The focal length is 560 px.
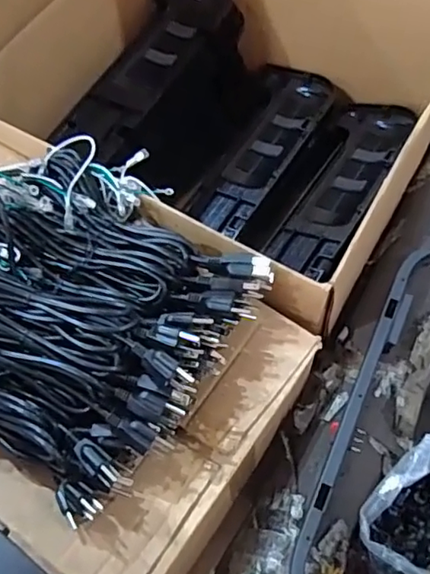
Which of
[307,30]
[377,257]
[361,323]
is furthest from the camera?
[307,30]

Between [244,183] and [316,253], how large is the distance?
22.9 cm

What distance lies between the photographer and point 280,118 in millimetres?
1038

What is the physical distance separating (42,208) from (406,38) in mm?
686

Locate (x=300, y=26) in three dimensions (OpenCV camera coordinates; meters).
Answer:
(0.155, -0.468, 1.062)

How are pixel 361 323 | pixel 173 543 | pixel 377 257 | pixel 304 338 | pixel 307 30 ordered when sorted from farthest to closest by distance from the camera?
pixel 307 30 > pixel 377 257 > pixel 361 323 > pixel 304 338 > pixel 173 543

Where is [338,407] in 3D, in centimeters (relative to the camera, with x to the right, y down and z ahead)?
(14.1, 13.9, 63.8)

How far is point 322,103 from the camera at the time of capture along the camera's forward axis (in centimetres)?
104.5

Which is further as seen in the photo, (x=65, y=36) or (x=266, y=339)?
(x=65, y=36)

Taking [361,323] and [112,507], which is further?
[361,323]

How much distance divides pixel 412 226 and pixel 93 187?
423mm

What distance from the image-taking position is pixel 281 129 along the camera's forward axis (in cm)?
103.5

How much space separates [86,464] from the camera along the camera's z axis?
0.524 meters

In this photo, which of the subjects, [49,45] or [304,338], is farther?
[49,45]

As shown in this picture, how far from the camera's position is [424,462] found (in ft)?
2.058

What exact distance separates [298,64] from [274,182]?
0.303 meters

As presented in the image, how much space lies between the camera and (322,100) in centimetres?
104.6

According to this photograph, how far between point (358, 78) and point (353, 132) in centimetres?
11.1

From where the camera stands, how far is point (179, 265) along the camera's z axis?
614 millimetres

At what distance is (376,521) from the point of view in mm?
617

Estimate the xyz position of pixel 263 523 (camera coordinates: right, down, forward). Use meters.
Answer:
(0.054, 0.260, 0.601)

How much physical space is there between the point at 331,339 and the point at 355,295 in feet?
0.271

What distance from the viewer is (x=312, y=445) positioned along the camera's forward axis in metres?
0.630
